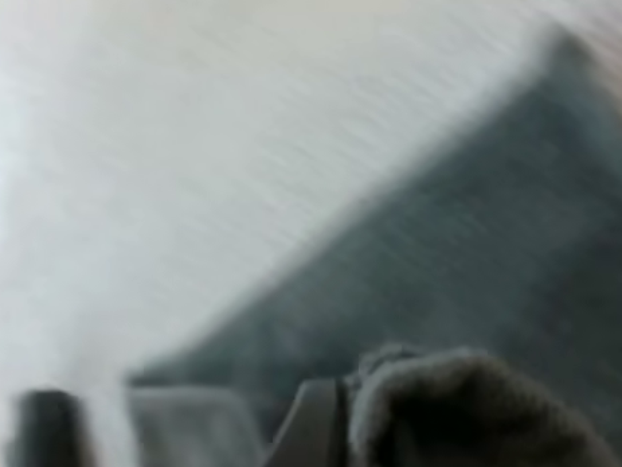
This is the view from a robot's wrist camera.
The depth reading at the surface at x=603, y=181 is 17.0 cm.
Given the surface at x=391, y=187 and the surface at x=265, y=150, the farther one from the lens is the surface at x=265, y=150.
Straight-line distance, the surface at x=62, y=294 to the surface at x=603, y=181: 36.8 cm.
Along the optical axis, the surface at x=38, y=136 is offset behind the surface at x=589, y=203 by 31.8 cm.
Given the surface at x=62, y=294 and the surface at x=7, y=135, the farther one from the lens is the surface at x=7, y=135.
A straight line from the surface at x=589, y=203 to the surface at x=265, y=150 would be 13.8 cm long.
